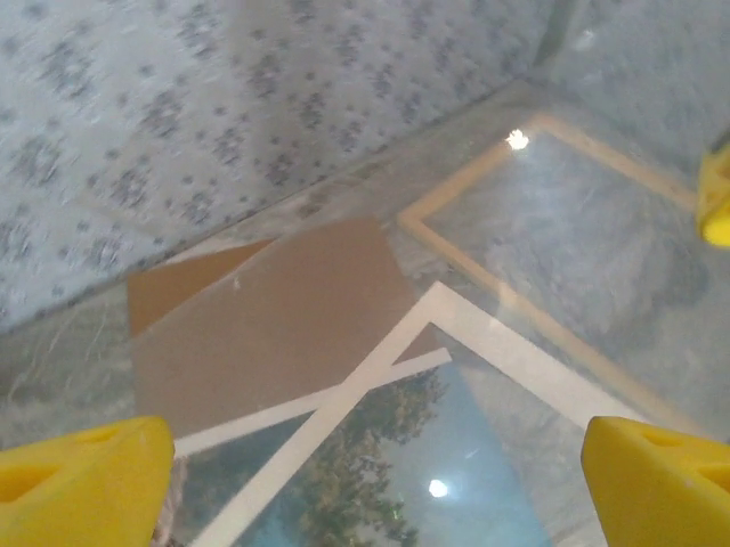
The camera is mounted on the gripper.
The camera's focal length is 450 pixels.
<question>Does the point at (434, 122) appear deeper in the image than the point at (256, 73)?</question>
<answer>Yes.</answer>
<question>How far is the point at (211, 282) to the point at (286, 481)?</question>
<answer>9.4 in.</answer>
<question>Estimate the distance between the camera and the point at (510, 353).</question>
<answer>18.7 in.</answer>
<question>The point at (135, 211) or the point at (75, 171), which one's closer?</question>
<answer>The point at (75, 171).</answer>
<question>Compare the depth of the point at (286, 481) and the point at (211, 282). Which is farther?</question>
<answer>The point at (211, 282).</answer>
<question>If you measured straight from the point at (256, 73) to the point at (510, 353) with a ruler, what would you get?</question>
<answer>15.8 in.</answer>
